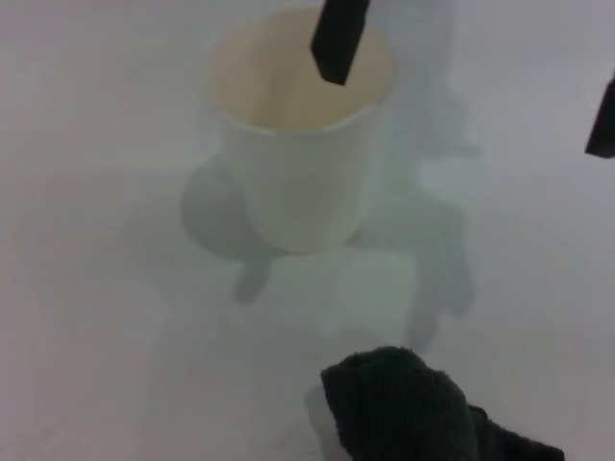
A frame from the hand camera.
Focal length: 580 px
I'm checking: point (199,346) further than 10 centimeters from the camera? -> yes
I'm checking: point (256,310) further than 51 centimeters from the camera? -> no
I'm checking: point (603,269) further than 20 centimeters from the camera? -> yes
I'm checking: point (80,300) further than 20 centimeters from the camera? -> yes
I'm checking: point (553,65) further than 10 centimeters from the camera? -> yes
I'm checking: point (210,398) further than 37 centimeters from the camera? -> no
